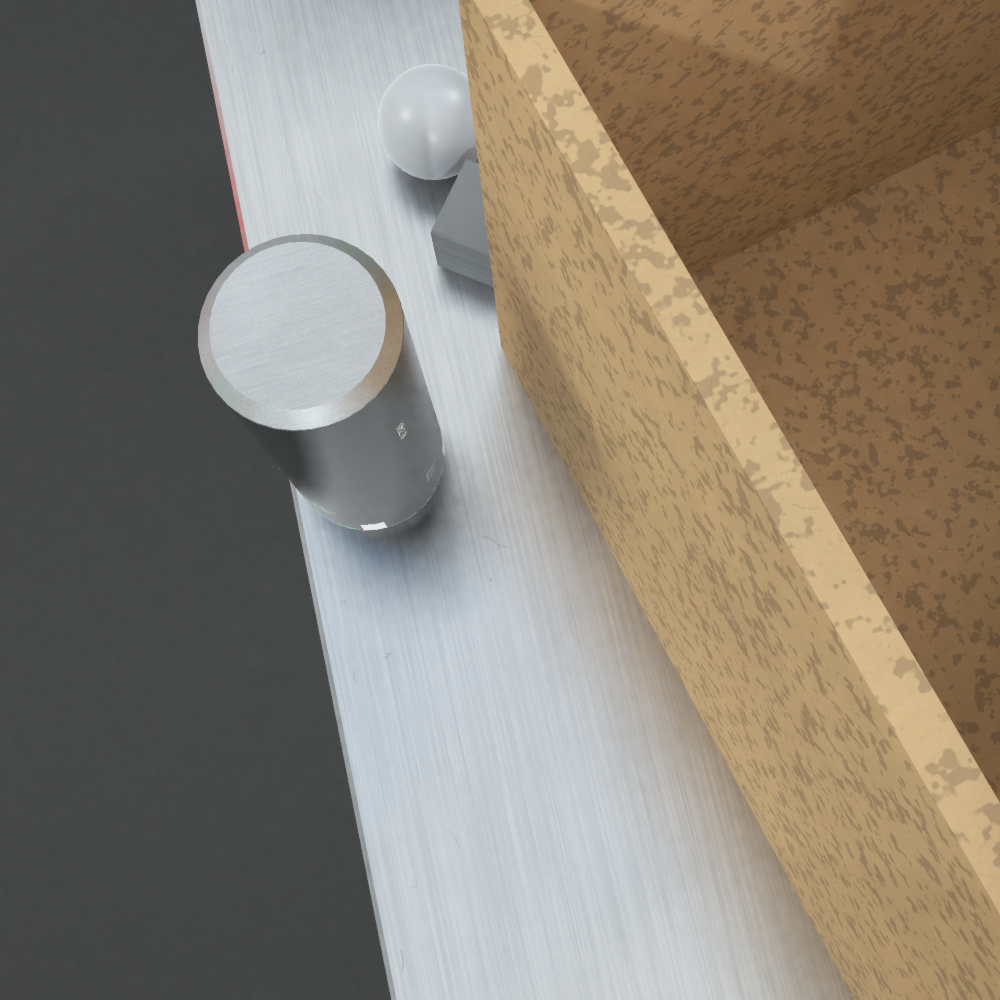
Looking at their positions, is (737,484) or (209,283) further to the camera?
(209,283)

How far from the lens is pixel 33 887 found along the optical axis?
1153 millimetres

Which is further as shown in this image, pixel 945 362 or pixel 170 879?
pixel 170 879

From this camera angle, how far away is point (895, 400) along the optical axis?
45.6 cm

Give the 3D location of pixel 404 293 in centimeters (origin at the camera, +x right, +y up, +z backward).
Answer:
(-3.5, 7.5, -47.5)

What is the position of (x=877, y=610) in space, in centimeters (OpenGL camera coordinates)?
(6.4, -1.9, -22.4)

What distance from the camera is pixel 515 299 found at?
0.38m

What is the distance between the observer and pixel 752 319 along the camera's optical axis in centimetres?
46.4

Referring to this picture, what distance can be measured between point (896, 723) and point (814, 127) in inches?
9.17

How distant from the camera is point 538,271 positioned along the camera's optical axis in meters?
0.33

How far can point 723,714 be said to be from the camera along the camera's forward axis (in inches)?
15.30

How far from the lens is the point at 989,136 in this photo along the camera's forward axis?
0.48m

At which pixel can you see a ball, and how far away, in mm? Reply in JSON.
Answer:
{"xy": [428, 122], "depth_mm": 449}

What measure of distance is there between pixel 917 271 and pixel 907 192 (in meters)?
0.03

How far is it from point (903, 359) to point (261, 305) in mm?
238

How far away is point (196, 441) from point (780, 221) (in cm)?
86.8

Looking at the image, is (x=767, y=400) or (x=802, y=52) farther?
(x=767, y=400)

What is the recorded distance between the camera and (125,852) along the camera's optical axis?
3.793 feet
